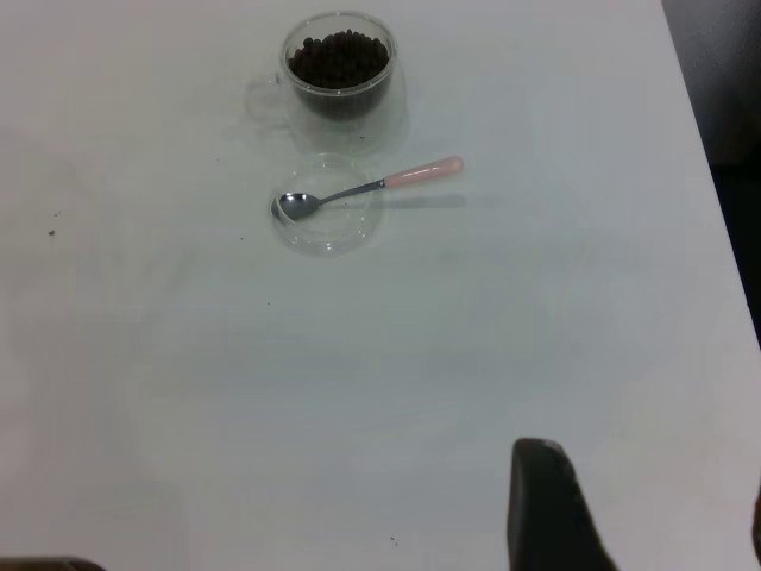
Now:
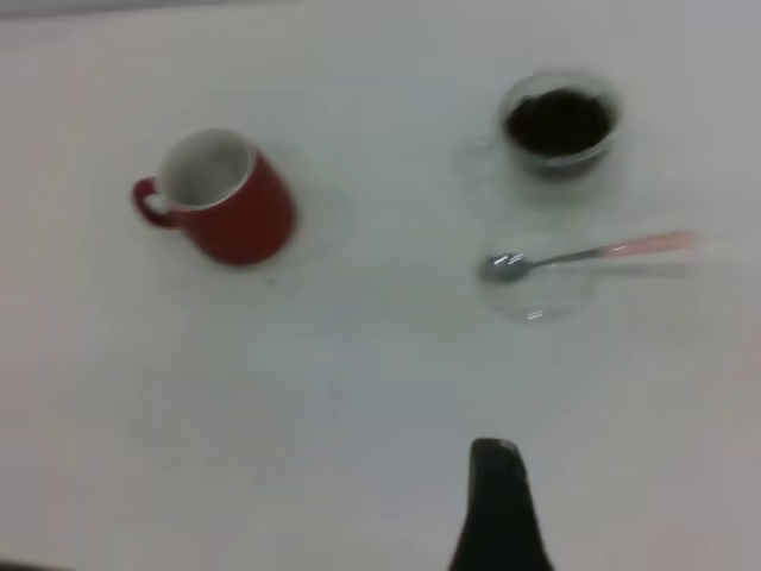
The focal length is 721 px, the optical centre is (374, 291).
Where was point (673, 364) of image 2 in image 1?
[450, 281]
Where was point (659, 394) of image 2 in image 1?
[439, 307]
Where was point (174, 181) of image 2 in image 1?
out of view
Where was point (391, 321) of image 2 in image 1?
[185, 260]
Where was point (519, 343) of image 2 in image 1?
[312, 272]
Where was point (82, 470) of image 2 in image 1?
out of view
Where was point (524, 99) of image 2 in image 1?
[308, 41]
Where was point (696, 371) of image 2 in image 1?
[470, 285]
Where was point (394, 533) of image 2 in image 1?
[190, 461]
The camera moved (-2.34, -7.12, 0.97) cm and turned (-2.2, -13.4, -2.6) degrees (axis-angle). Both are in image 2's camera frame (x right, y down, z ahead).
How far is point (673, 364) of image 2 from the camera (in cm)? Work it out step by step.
In image 1: (450, 281)
Lens distortion: small
With the camera's turn undone = (450, 281) rotated by (2.2, 13.4, 2.6) degrees = (629, 259)
Shift in y = 259 - 364 = -105 px
Pixels from centre = 259 - 291 = -32 px
Depth = (focal length * move down - pixels from centre * move ahead) / shift = (721 * (-7.12) - (-32) * 0.97) / (-105) = (-5133.52 - (-31.04)) / (-105) = -5102.48 / (-105) = 48.6 cm
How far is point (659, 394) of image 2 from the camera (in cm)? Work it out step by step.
In image 1: (439, 307)
Lens distortion: small
With the camera's turn undone = (439, 307) rotated by (2.2, 13.4, 2.6) degrees = (616, 286)
Shift in y = 286 - 394 = -108 px
Pixels from centre = 286 - 291 = -5 px
Depth = (focal length * move down - pixels from centre * move ahead) / shift = (721 * (-7.12) - (-5) * 0.97) / (-108) = (-5133.52 - (-4.85)) / (-108) = -5128.67 / (-108) = 47.5 cm
